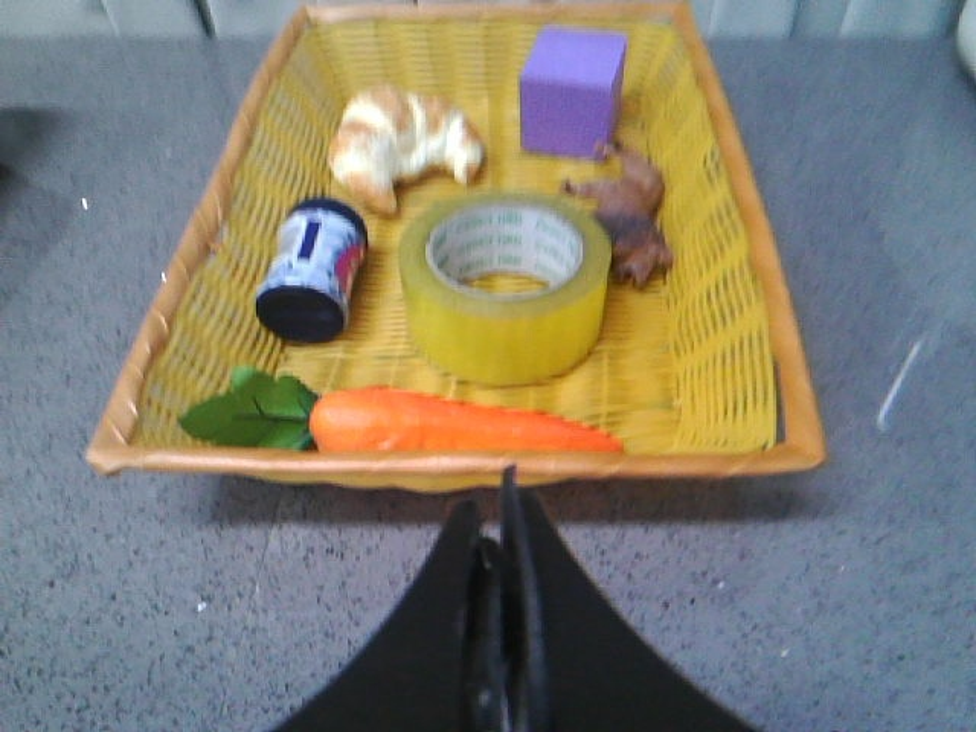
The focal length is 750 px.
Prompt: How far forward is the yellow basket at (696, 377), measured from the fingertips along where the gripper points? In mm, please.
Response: Roughly 246 mm.

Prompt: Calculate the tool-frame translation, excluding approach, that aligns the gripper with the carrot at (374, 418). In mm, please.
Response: 52 mm left; 73 mm down.

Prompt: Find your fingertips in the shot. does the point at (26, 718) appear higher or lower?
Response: Lower.

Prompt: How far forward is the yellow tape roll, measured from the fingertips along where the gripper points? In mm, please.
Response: Roughly 240 mm.

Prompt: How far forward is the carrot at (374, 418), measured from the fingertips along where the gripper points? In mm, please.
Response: Roughly 197 mm.

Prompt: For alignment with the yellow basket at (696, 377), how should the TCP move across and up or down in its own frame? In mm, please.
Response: 100 mm right; 73 mm down.

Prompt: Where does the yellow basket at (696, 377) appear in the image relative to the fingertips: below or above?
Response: Above.

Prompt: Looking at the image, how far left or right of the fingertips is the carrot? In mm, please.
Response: 52 mm left.

